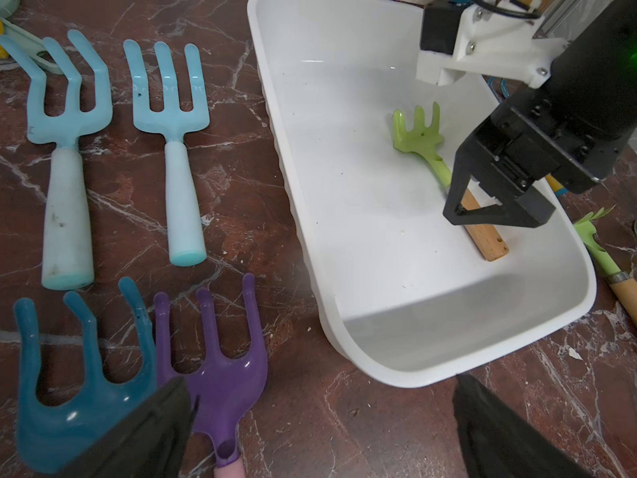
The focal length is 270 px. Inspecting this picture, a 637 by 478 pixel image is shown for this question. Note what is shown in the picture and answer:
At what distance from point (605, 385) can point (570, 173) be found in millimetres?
263

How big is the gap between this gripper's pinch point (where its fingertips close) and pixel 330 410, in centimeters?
12.7

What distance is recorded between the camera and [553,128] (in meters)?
0.15

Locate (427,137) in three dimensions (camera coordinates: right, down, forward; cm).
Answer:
(13.6, -11.9, 33.3)

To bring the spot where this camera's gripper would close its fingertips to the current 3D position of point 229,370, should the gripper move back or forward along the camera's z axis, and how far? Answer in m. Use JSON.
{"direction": "forward", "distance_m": 0.093}

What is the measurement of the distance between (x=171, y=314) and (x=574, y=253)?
0.34m

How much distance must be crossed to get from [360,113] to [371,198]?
113 mm

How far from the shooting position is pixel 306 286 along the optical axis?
232mm

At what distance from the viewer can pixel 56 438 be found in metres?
0.15

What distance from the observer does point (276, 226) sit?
0.25 metres

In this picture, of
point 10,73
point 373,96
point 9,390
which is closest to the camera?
point 9,390

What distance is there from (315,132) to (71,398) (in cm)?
28.3

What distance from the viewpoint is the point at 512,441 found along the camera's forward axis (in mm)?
65

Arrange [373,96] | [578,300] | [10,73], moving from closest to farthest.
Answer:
[578,300] → [10,73] → [373,96]

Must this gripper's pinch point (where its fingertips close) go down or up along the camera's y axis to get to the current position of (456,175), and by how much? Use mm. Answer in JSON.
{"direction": "up", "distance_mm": 94}

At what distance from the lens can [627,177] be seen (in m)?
0.44

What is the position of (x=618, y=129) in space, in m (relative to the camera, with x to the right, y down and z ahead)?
(0.167, -0.057, 0.146)

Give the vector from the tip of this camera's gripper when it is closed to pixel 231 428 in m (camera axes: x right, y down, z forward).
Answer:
(-0.058, 0.065, 0.079)

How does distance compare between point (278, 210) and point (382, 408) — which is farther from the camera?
point (278, 210)

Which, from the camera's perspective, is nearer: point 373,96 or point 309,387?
point 309,387

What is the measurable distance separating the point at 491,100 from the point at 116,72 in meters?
0.39

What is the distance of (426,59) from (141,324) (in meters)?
0.27

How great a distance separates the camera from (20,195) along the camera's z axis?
0.667ft

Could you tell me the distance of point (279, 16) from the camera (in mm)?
276

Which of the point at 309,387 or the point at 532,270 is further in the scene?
the point at 532,270

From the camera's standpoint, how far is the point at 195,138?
259mm

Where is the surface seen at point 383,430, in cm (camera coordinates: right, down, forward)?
(4.9, 13.7, 20.4)
